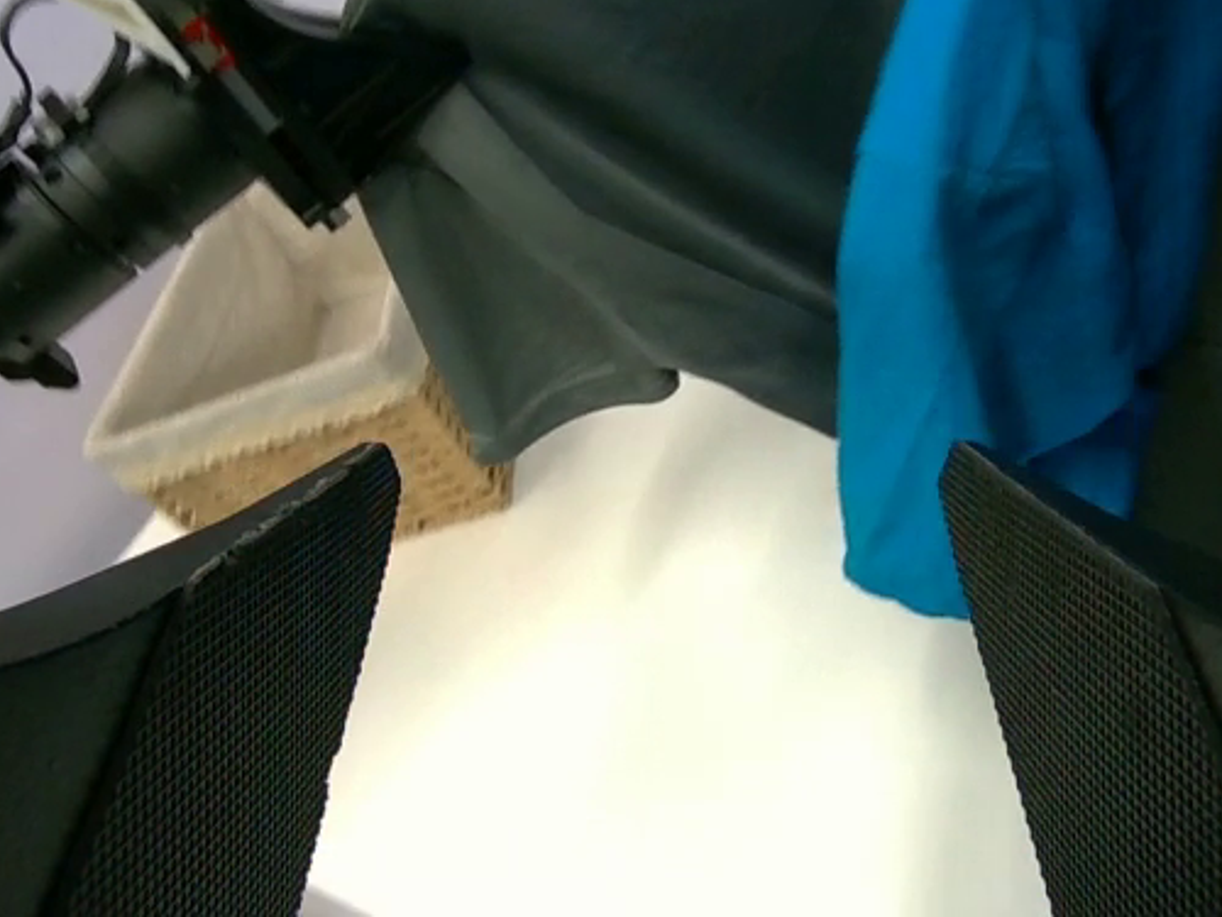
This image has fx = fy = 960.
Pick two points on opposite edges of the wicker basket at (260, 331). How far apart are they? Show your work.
Actual size ≈ 32.8 cm
Edges: (157, 308), (510, 499)
Apparent size = √((510 - 157)² + (499 - 308)²) = 401 px
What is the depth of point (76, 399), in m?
0.865
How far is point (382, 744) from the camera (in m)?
0.627
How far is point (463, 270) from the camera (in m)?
0.425
